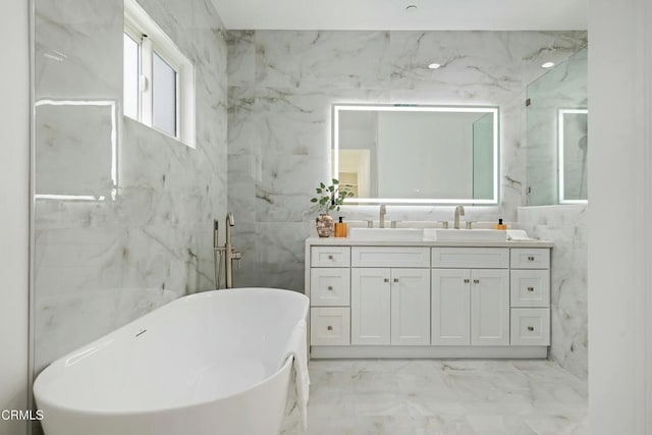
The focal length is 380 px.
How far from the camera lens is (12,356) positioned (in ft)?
3.50

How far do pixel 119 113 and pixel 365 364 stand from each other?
2.21 meters

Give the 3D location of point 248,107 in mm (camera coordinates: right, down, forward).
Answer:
(-680, -959, 3355)

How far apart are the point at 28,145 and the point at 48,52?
319mm

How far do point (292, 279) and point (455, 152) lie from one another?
1.82m

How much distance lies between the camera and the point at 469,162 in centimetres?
339

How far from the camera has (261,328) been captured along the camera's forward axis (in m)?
2.29

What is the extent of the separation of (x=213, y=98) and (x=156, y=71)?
26.3 inches

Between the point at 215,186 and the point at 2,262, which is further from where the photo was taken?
the point at 215,186

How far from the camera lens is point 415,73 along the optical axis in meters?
3.36

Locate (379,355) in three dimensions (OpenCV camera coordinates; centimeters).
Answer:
(40, 103, 287)

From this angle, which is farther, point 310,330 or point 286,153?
point 286,153

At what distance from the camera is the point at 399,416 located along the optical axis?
205 centimetres

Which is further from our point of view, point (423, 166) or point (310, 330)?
point (423, 166)

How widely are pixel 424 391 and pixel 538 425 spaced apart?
0.61m

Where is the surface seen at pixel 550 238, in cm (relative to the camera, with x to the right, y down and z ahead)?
(168, 16, 288)

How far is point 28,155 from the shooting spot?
1129mm

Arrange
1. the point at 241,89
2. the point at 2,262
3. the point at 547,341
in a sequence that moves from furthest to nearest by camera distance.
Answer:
the point at 241,89 > the point at 547,341 > the point at 2,262

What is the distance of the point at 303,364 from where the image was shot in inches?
54.9

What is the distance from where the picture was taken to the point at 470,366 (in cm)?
274

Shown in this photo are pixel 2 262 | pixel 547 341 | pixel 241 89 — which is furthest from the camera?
pixel 241 89

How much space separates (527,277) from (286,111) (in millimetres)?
2342

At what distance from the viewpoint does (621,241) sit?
43cm
